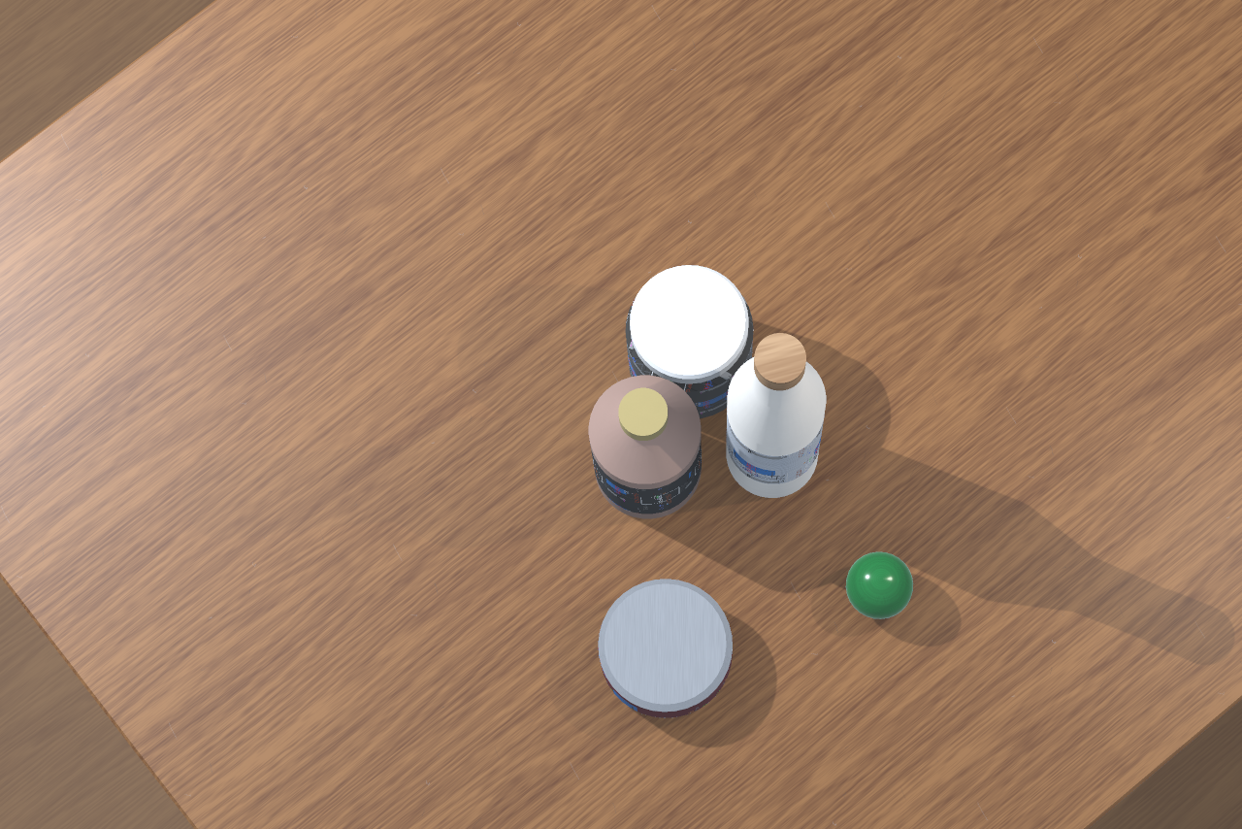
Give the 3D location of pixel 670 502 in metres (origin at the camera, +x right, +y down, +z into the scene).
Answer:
(0.032, 0.056, 1.847)

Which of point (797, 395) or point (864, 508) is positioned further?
point (864, 508)

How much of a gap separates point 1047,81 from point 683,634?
1.497ft

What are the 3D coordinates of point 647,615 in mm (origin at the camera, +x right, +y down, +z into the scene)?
(17, 127, 1827)

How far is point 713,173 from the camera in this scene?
6.354 feet

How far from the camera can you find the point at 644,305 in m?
1.814

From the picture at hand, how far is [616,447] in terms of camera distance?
1773mm

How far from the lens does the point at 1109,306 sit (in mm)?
1905

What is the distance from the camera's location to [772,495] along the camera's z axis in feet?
6.145

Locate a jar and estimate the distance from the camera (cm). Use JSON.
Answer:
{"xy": [690, 333], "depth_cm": 180.9}

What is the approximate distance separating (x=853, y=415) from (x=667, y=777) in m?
0.266

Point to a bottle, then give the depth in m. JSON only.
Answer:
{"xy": [646, 446], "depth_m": 1.764}

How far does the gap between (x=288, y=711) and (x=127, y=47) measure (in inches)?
38.80

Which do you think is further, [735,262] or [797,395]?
[735,262]

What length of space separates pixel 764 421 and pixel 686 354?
100 mm

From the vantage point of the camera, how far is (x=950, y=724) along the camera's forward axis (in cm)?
183.9

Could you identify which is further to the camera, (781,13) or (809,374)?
(781,13)

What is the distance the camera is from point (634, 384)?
5.863 ft

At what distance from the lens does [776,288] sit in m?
1.915
